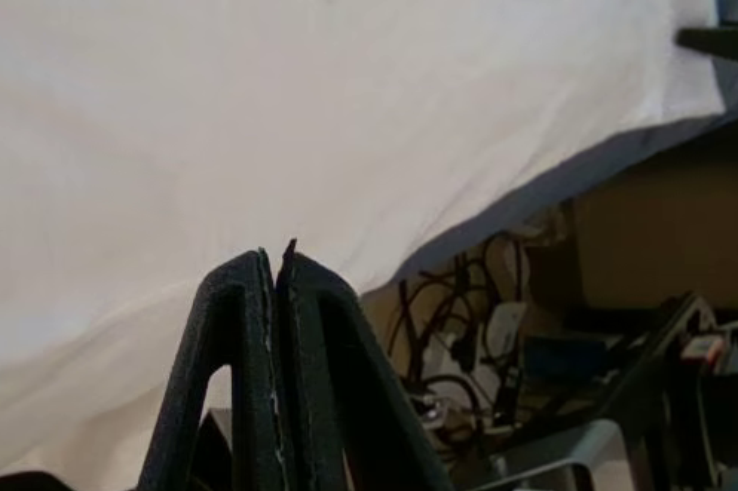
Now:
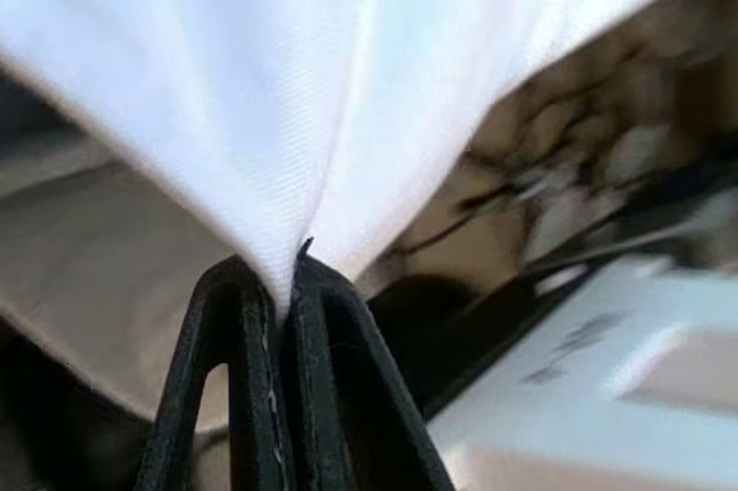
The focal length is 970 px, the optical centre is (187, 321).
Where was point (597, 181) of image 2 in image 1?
[475, 354]
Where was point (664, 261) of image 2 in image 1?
out of view
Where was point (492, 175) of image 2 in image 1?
hidden
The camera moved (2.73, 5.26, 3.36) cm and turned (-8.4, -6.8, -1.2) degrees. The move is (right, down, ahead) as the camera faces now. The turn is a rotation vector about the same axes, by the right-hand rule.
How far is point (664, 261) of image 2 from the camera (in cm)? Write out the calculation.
Same point in image 1: out of view, so can't triangulate
Estimated depth ≈ 49.6 cm
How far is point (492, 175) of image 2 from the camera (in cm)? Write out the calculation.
Same point in image 1: hidden, so can't triangulate
Estimated depth ≈ 128.3 cm
